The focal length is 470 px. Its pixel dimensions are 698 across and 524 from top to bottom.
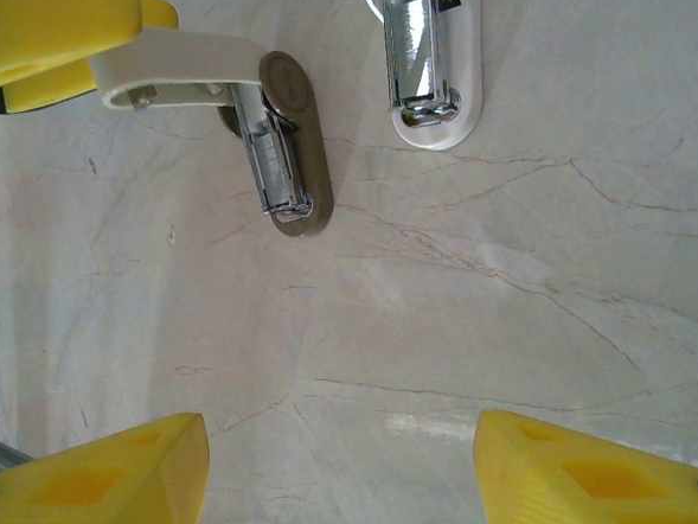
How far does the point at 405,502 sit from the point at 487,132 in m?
0.130

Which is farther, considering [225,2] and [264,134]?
[225,2]

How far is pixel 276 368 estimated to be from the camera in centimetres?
20.2

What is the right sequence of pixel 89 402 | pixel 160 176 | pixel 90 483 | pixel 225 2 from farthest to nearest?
1. pixel 89 402
2. pixel 160 176
3. pixel 225 2
4. pixel 90 483

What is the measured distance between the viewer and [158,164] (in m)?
0.244

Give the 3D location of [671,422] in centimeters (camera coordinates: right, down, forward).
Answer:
(8.1, 4.0, 11.9)

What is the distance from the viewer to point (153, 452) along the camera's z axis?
0.238 ft

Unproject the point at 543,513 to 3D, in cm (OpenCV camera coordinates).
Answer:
(2.7, 3.5, 6.6)

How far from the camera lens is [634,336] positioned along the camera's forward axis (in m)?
0.122

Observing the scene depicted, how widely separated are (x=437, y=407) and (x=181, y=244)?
152 millimetres

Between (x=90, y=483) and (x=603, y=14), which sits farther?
(x=603, y=14)

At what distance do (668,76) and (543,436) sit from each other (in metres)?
0.093

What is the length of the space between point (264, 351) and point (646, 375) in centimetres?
14.2

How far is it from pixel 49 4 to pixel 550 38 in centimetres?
12.0

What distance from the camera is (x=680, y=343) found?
0.382 ft

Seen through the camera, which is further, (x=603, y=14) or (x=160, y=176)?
(x=160, y=176)

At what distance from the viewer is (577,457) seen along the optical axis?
0.071m

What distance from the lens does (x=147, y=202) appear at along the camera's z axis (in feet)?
0.829

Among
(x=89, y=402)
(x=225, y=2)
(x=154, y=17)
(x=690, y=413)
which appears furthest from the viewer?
(x=89, y=402)

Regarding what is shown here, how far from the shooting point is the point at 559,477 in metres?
0.066

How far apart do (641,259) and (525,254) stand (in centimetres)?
2.8

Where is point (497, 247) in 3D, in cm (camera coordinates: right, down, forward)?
(4.4, -0.4, 14.1)

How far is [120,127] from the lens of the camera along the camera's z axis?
0.264 meters
